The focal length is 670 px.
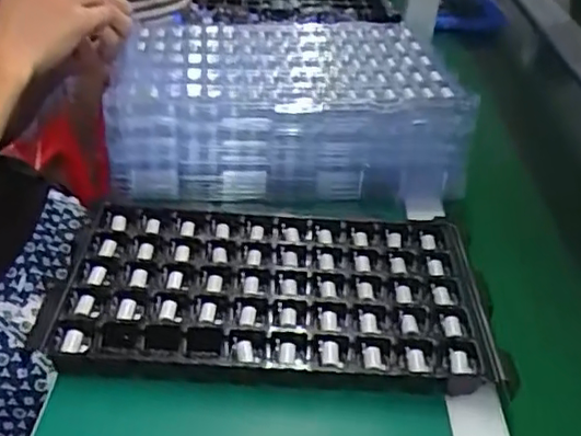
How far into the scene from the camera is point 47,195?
2.806ft

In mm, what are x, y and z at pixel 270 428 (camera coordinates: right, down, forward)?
(-14, 150, 479)

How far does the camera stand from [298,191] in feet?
2.260

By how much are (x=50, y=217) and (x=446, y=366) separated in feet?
1.805

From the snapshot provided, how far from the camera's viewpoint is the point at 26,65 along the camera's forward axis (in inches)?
20.79

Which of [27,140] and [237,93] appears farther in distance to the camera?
[27,140]

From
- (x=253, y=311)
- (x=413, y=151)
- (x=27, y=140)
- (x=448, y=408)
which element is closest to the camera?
(x=448, y=408)

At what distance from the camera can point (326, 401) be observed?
0.504 m

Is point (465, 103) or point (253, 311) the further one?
point (465, 103)

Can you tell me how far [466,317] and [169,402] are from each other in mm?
250

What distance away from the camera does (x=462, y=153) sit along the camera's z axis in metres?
0.684

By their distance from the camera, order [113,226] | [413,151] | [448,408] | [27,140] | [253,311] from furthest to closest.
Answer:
[27,140]
[413,151]
[113,226]
[253,311]
[448,408]

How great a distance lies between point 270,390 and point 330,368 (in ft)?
0.161

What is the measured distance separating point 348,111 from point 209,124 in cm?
13.5

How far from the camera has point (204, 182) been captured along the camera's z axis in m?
0.664

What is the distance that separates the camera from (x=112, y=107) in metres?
0.626

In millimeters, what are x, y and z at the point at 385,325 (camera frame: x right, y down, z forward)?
(77, 87, 540)

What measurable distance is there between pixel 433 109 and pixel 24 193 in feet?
1.711

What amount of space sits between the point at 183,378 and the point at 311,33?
452 mm

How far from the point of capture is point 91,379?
1.619 ft

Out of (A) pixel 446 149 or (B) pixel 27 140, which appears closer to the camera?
(A) pixel 446 149

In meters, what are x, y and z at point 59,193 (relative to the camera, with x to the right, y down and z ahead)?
(-0.300, -0.032, 0.872)

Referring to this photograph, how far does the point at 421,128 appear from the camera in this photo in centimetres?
66.7
